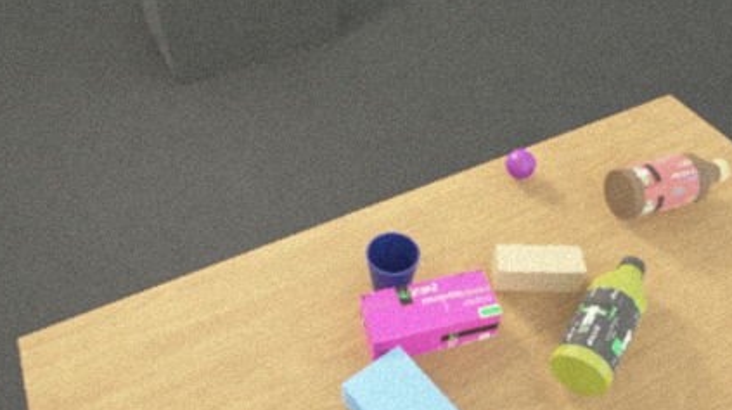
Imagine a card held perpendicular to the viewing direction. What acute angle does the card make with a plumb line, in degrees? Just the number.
48
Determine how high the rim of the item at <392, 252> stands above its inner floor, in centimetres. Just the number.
6.3
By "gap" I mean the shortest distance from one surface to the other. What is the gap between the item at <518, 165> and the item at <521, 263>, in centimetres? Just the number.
14.2
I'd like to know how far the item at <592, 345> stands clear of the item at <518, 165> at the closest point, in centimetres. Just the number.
17.9
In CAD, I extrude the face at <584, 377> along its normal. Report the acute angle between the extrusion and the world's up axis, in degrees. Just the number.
90
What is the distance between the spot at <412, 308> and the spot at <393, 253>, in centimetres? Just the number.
9.8
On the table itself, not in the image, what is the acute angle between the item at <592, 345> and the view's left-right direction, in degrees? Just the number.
56
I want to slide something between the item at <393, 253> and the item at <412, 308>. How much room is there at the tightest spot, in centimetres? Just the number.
0.9
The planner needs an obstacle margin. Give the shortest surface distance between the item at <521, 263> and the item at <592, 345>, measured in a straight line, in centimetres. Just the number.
1.1
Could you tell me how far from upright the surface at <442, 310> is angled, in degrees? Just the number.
90
